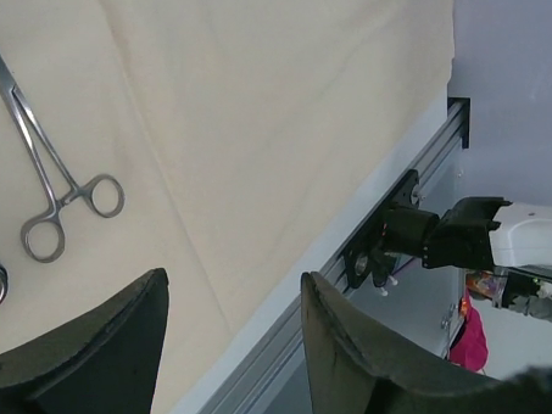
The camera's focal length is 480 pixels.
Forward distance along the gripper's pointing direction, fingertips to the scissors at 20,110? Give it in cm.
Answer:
~12.1 cm.
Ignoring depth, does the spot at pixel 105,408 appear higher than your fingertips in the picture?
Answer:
No.
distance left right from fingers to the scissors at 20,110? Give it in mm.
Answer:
119 mm left.
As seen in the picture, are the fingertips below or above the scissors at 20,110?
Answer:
Below.
